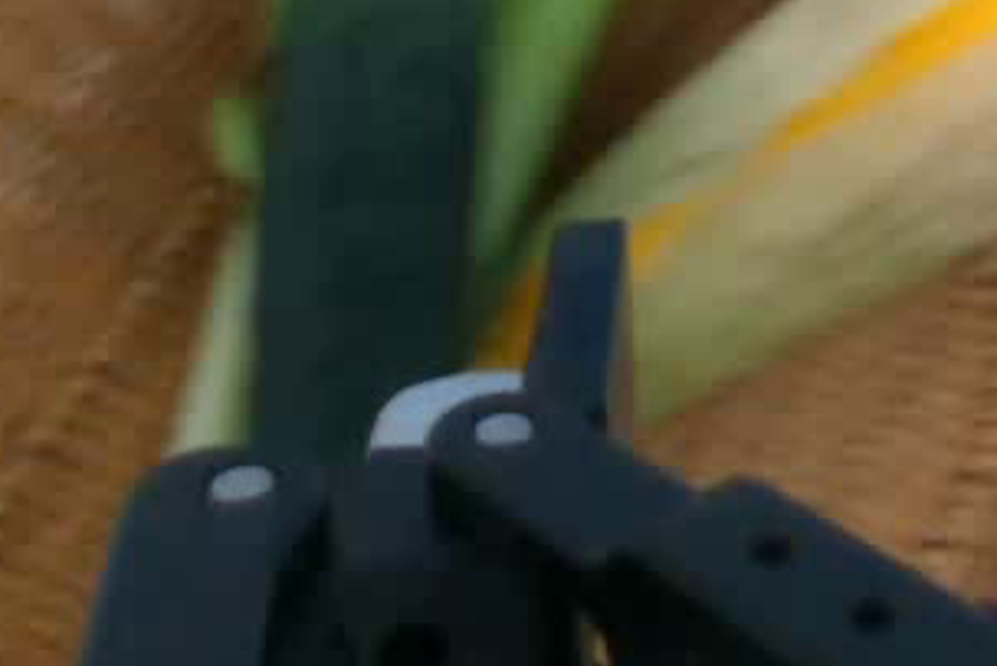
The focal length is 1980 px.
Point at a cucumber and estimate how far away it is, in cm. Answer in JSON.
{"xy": [385, 31], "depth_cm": 34.1}
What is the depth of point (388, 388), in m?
0.326
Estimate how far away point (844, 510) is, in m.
0.395
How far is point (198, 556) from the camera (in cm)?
11.8
